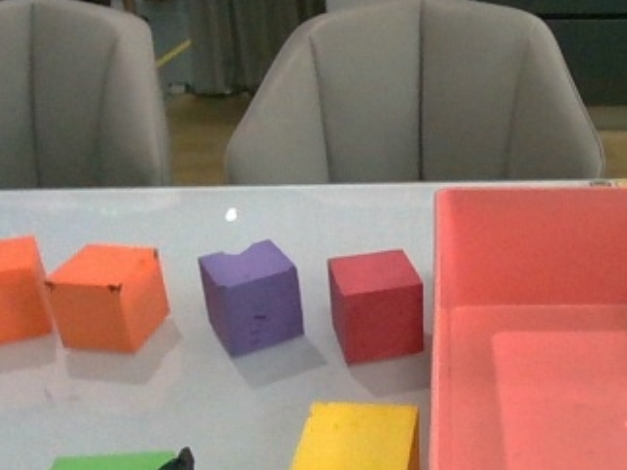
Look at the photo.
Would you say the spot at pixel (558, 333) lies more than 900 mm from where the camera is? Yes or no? no
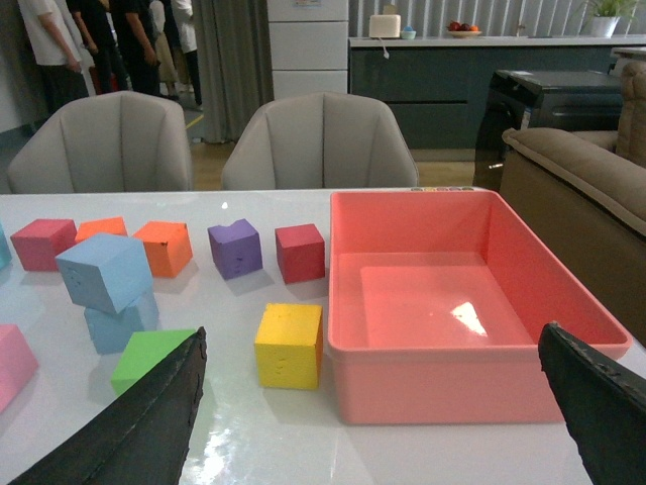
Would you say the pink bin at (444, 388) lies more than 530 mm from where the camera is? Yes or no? no
